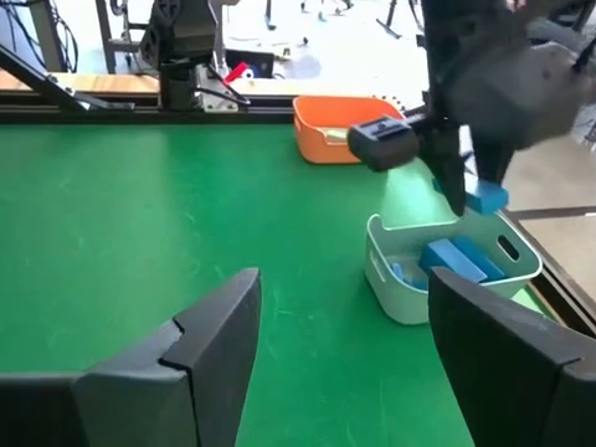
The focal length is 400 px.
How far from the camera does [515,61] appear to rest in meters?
0.240

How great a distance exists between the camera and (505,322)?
72 millimetres

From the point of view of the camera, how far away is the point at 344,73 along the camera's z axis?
3.111 metres

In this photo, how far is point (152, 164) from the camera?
52.0cm

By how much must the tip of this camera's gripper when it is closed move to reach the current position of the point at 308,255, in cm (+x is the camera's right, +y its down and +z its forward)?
(-0.4, 1.5, 31.3)

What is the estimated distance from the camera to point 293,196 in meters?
0.496

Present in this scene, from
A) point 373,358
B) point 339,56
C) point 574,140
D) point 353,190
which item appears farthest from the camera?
point 339,56

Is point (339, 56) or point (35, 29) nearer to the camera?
point (35, 29)

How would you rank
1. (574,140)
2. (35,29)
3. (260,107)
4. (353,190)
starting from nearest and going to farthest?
(353,190) < (260,107) < (35,29) < (574,140)

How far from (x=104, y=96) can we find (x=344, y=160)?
1.250 ft

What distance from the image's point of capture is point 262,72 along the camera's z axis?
78.89 inches

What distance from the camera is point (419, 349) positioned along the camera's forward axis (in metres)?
0.346

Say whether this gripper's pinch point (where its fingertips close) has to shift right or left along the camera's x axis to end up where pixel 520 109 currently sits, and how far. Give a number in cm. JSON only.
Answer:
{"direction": "right", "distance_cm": 11.7}

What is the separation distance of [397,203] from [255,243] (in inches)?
7.73

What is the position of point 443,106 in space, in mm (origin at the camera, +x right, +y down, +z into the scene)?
(102, -82, 275)

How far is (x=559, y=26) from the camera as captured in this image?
2.947 meters

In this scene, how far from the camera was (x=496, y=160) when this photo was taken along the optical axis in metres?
0.309

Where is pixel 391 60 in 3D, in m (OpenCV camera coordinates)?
(0.822, -1.427, 3.473)

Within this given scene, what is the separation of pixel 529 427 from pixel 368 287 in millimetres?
333

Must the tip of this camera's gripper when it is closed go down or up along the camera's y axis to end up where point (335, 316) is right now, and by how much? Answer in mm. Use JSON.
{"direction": "down", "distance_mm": 66}

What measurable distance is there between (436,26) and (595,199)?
96.24 inches

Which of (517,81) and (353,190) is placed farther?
(353,190)

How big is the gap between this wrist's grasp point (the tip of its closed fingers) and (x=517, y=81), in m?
0.198

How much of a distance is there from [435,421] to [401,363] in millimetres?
50

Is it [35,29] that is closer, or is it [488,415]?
[488,415]

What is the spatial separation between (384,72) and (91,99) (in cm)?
300.1

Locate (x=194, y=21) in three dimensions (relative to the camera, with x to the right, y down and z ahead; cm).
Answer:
(-13.2, -25.7, 51.5)
